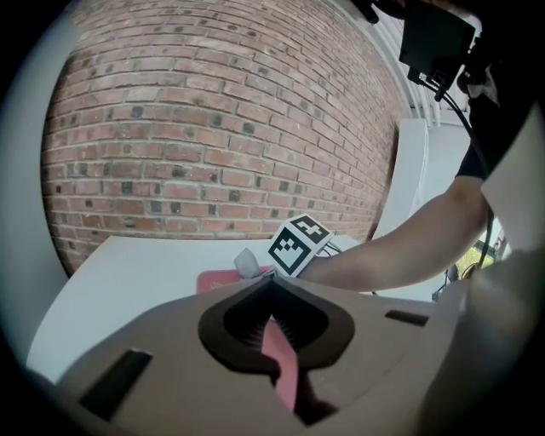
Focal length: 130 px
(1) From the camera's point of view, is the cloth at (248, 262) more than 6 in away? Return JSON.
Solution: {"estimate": true}
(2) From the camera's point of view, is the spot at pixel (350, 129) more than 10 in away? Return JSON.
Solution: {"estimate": true}
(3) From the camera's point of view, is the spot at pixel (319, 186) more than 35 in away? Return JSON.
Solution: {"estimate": false}
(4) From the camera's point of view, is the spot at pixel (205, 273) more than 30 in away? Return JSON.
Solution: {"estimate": false}
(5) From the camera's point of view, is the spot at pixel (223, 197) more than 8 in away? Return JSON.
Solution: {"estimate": true}
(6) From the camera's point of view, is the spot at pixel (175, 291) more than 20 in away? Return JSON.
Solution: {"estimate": false}
